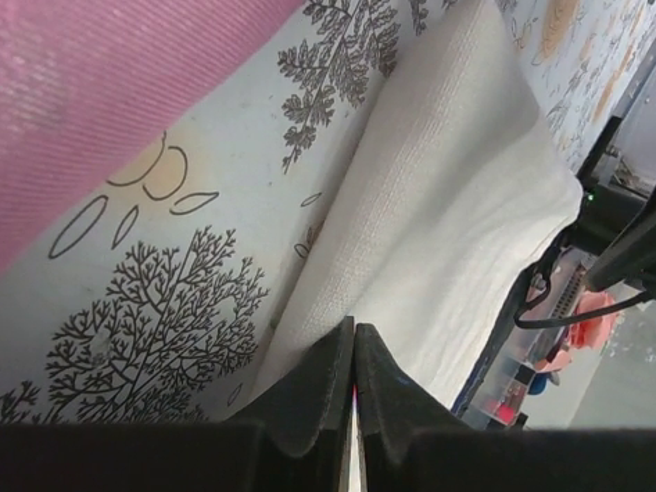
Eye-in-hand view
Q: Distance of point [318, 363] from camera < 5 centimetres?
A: No.
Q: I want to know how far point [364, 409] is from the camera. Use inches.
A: 3.3 inches.
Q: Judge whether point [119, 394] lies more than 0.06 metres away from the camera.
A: Yes.
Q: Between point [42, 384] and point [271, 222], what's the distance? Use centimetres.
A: 4.8 centimetres.
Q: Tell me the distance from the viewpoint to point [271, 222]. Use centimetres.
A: 10.6 centimetres.
